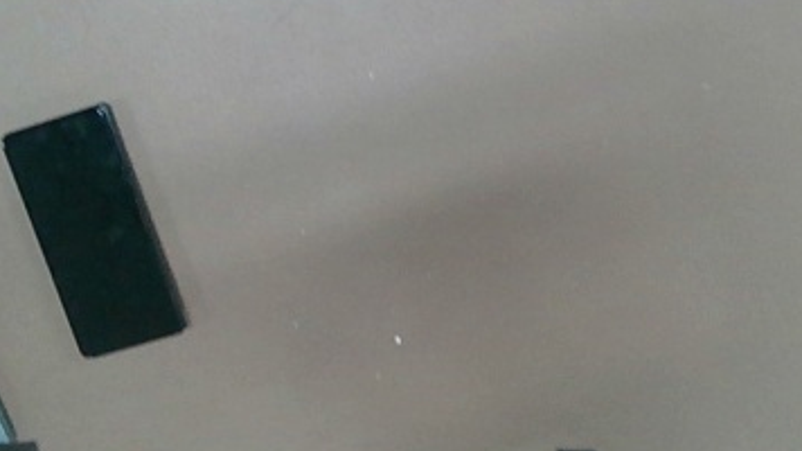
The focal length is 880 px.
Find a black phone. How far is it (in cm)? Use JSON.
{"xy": [70, 161], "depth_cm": 55.0}
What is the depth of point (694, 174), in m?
0.564
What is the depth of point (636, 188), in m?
0.565
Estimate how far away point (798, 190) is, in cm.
56.7
